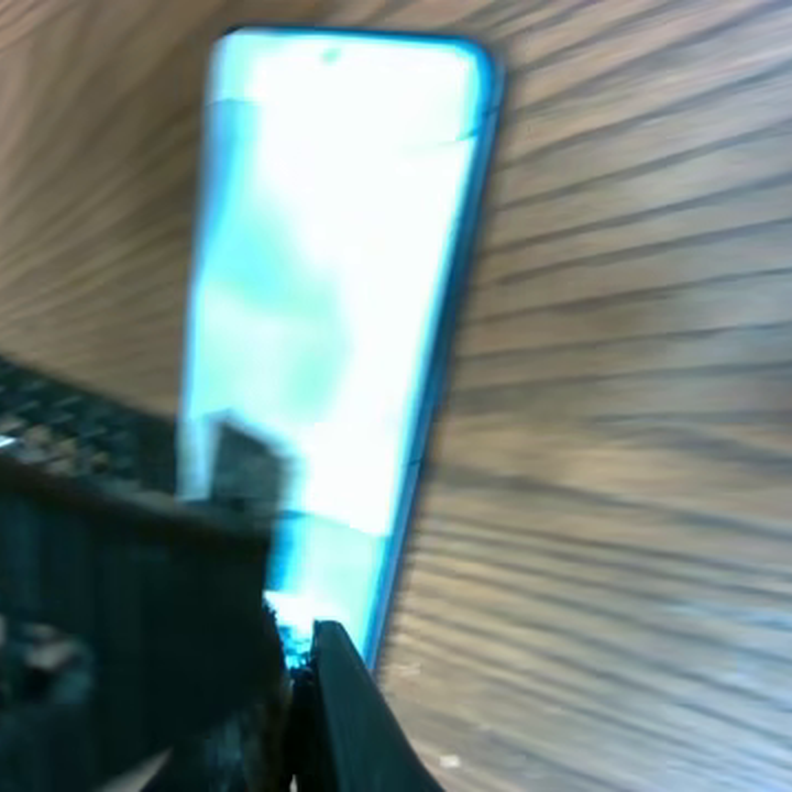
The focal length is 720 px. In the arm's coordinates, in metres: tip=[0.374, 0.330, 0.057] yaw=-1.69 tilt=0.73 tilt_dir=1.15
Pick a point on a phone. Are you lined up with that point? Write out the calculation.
Phone: pixel (350, 117)
Where the gripper would land if lowered straight down: (526, 510)
Gap right in the image ≈ -0.044 m
Gap up in the image ≈ 0.078 m
Image right, in the arm's axes = (cos(yaw), sin(yaw)) = (cos(-1.69), sin(-1.69)) = (-0.119, -0.993)
Image up, in the arm's axes = (-sin(yaw), cos(yaw)) = (0.993, -0.119)
Move = gap right × image right + gap up × image up = -0.044 × (-0.119, -0.993) + 0.078 × (0.993, -0.119) = (0.083, 0.034) m
Goal = tip + move = (0.374, 0.330) + (0.083, 0.034) = (0.457, 0.364) m
Length of the move = √(0.083² + 0.034²) = 0.090 m
Lined up (within 0.02 m)? 0.090 ≥ 0.02, so no
